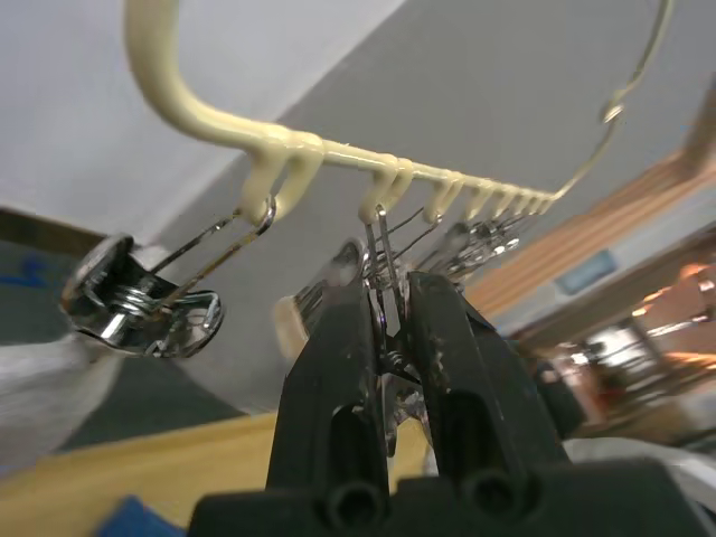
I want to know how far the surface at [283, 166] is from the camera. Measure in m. Estimated at 0.092 m.
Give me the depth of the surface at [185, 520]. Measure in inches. 11.0 in, roughly.
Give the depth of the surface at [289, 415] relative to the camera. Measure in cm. It's roughly 6.7 cm from the lens.
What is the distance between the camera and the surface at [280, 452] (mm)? That's 65 mm.
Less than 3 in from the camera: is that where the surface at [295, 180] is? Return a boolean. false
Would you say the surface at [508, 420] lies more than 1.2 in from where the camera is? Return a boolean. true
